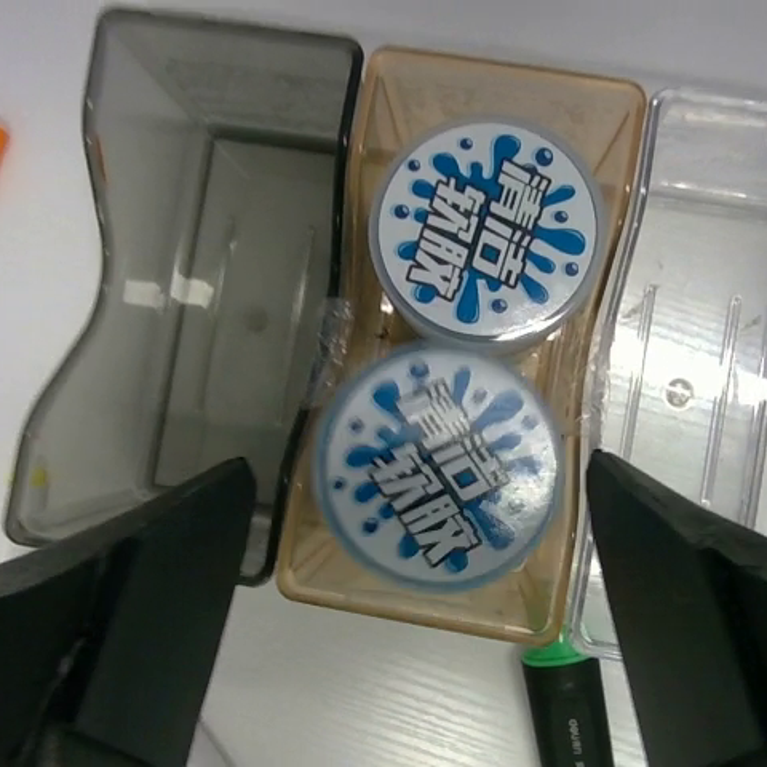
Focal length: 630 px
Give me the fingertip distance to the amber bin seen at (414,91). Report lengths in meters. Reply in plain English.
0.108 m from the fingertips.
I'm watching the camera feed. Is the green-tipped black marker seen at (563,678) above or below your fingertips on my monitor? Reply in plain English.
The green-tipped black marker seen at (563,678) appears below the fingertips in the photo.
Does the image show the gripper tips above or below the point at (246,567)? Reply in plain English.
In the image, the gripper tips are above the point at (246,567).
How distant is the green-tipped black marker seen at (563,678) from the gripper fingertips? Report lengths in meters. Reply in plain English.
My estimate: 0.117 m.
